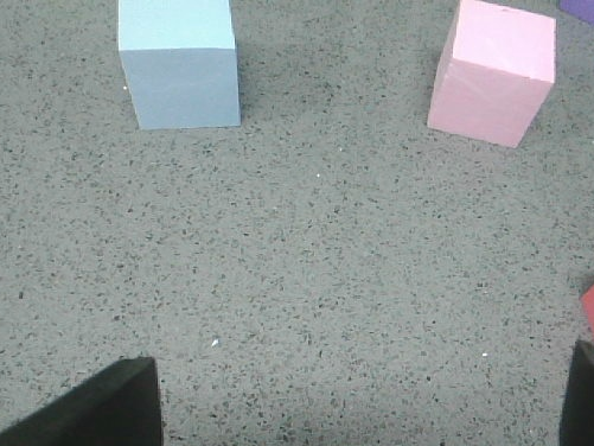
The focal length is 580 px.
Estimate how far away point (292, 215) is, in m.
0.34
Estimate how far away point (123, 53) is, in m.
0.31
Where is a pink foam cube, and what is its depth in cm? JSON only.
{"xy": [496, 70], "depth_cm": 34.2}
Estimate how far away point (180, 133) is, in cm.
35.8
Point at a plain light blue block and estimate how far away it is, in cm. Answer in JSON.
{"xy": [177, 44], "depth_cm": 31.1}
